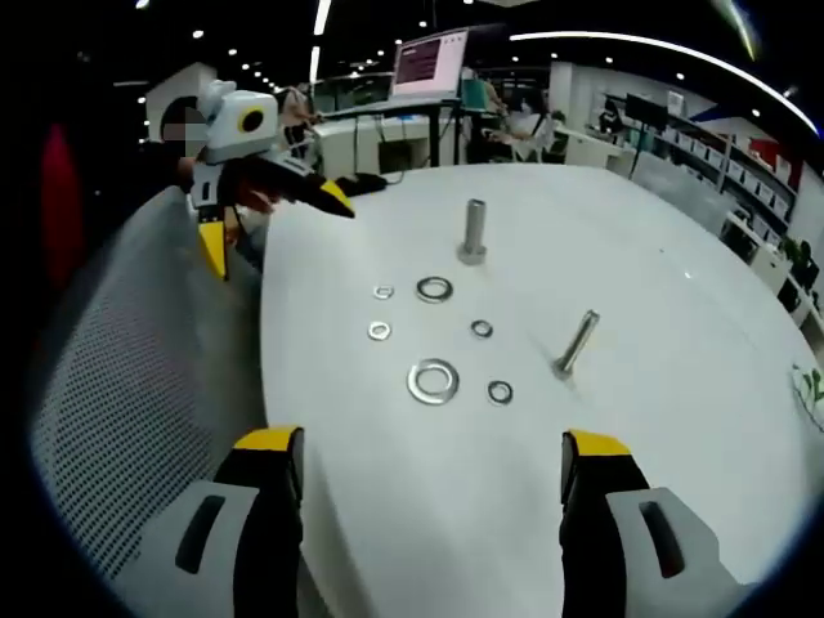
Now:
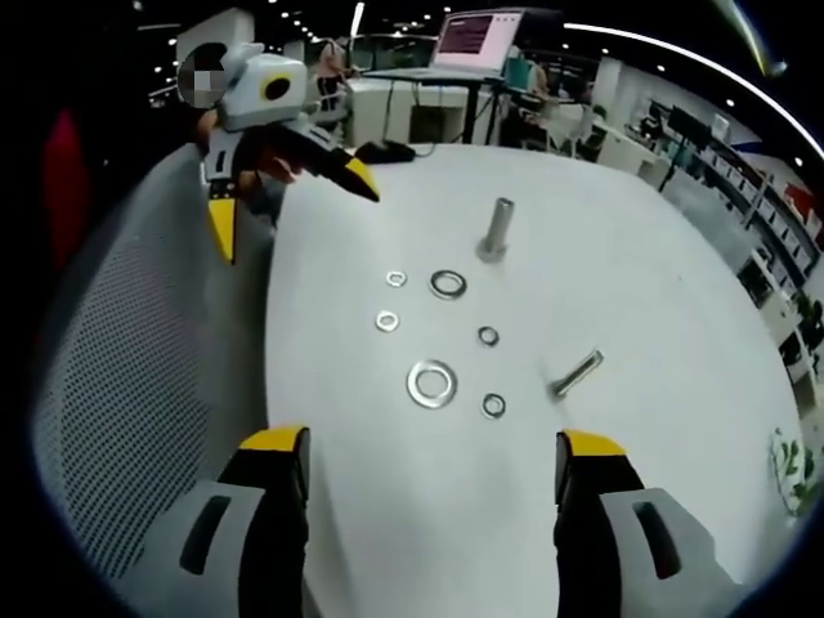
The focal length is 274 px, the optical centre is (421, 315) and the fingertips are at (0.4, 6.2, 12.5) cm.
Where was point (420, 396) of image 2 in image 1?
[422, 394]
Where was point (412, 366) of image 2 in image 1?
[410, 367]
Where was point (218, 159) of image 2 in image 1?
[203, 189]
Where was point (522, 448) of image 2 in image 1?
[534, 432]
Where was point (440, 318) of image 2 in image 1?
[431, 320]
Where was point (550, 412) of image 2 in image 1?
[559, 389]
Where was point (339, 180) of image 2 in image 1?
[315, 203]
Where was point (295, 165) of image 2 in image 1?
[273, 195]
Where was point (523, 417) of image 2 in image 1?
[531, 400]
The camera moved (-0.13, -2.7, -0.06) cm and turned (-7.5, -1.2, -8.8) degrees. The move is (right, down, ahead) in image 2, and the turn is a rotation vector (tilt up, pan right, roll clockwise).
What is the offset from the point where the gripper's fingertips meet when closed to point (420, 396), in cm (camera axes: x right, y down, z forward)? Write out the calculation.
In image 1: (422, 394)
Lens distortion: small
Without the rotation = (422, 394) rotated by (7.5, 1.2, 8.8) degrees = (419, 356)
Shift in y = 356 - 396 = -40 px
Pixels from centre = 356 - 315 = 41 px
Depth = (focal length * move down - pixels from centre * move ahead) / shift = (274 * (-2.7) - 41 * (-0.06)) / (-40) = (-739.8 - (-2.46)) / (-40) = -737.34 / (-40) = 18.4 cm
Right of the camera ≈ -0.1 cm
Down from the camera ≈ 5.6 cm
From the fingertips = (right, down, depth) - fingertips = (-0.1, 5.6, 18.4) - (0.4, 6.2, 12.5) = (-0.5, -0.6, 5.9) cm
Would closing now pinch that exact spot? no
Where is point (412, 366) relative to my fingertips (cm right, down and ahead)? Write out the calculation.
In image 1: (410, 367)
Lens distortion: small
Without the rotation = (410, 367) rotated by (7.5, 1.2, 8.8) degrees = (411, 329)
Shift in y = 329 - 366 = -37 px
Pixels from centre = 329 - 315 = 14 px
Depth = (focal length * move down - pixels from centre * move ahead) / shift = (274 * (-2.7) - 14 * (-0.06)) / (-37) = (-739.8 - (-0.84)) / (-37) = -738.96 / (-37) = 20.0 cm
Right of the camera = (x - centre x) * depth / focal length = (412 - 421) * 20.0 / 274 = -0.7 cm
Down from the camera = (y - centre y) * depth / focal length = (366 - 315) * 20.0 / 274 = 3.7 cm
From the fingertips = (right, down, depth) - fingertips = (-0.7, 3.7, 20.0) - (0.4, 6.2, 12.5) = (-1.1, -2.5, 7.5) cm
Would closing now pinch that exact spot? no
